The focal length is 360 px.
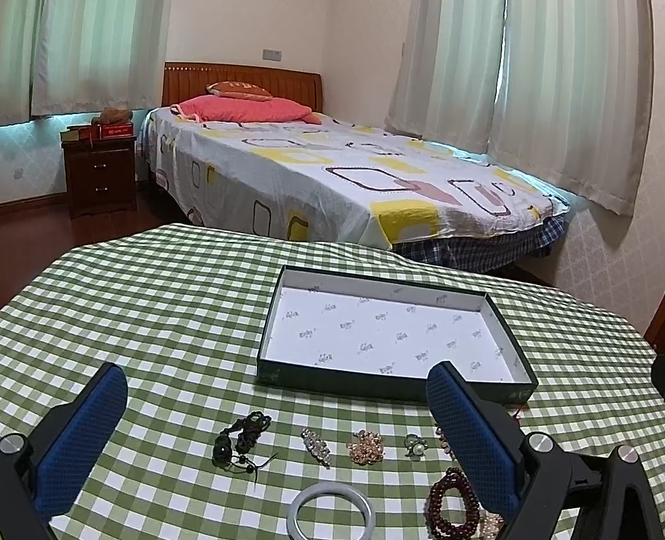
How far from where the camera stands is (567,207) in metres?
1.56

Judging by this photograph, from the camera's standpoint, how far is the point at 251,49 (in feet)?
7.80

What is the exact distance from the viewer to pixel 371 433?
0.32 metres

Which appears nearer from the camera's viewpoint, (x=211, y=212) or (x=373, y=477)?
(x=373, y=477)

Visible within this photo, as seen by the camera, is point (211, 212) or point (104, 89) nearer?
point (211, 212)

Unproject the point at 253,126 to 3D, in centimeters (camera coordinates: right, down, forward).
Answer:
(-40.6, -76.7, 179.7)

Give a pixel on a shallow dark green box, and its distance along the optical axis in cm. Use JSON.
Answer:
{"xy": [387, 389], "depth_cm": 36.0}

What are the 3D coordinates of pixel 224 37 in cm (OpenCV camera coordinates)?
(-73.4, -172.7, 220.0)

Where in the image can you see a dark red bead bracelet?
(449,506)

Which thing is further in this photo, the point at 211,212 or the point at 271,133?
the point at 271,133

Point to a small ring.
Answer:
(414, 445)

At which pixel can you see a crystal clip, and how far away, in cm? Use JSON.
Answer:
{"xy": [317, 445], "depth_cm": 29.9}

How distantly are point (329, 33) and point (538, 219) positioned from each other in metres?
2.34

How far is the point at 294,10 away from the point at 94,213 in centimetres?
221.2

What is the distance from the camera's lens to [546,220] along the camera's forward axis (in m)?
1.45

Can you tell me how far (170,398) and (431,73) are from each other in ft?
7.35

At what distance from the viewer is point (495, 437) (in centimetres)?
7.8

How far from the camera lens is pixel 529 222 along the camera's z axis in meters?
1.30

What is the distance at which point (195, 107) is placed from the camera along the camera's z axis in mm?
1960

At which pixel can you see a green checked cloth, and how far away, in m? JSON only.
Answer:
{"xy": [161, 333], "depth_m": 0.393}

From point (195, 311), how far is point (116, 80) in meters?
2.19

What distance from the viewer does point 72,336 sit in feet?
1.14

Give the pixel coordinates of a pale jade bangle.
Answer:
(330, 518)
